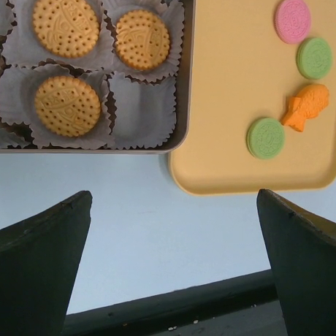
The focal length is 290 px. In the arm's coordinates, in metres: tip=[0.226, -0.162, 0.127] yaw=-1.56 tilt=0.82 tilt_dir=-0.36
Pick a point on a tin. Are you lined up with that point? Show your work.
Tin: at (187, 73)
Spot straight below the gripper: (126, 166)
Offset right in the picture ≈ 0.037 m
Offset up in the picture ≈ 0.077 m
Picture right, in the arm's axes = (cos(yaw), sin(yaw)) = (cos(-1.56), sin(-1.56)) = (0.011, -1.000)
Picture up, in the arm's axes = (-sin(yaw), cos(yaw)) = (1.000, 0.011)
Move = offset right · picture right + offset up · picture up = 0.037 · (0.011, -1.000) + 0.077 · (1.000, 0.011) = (0.077, -0.036) m
Goal = tip + move = (0.226, -0.162) + (0.077, -0.036) = (0.303, -0.198) m
Length of the move = √(0.077² + (-0.036)²) = 0.085 m
Lined up (within 0.02 m)? 0.085 ≥ 0.02, so no
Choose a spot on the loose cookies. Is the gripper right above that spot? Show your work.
Loose cookies: at (293, 19)
Spot straight below the gripper: (126, 166)
Offset right in the picture ≈ 0.175 m
Offset up in the picture ≈ 0.147 m
Picture right, in the arm's axes = (cos(yaw), sin(yaw)) = (cos(-1.56), sin(-1.56)) = (0.011, -1.000)
Picture up, in the arm's axes = (-sin(yaw), cos(yaw)) = (1.000, 0.011)
Move = offset right · picture right + offset up · picture up = 0.175 · (0.011, -1.000) + 0.147 · (1.000, 0.011) = (0.149, -0.173) m
Goal = tip + move = (0.226, -0.162) + (0.149, -0.173) = (0.375, -0.335) m
Length of the move = √(0.149² + (-0.173)²) = 0.228 m
Lined up (within 0.02 m)? 0.228 ≥ 0.02, so no
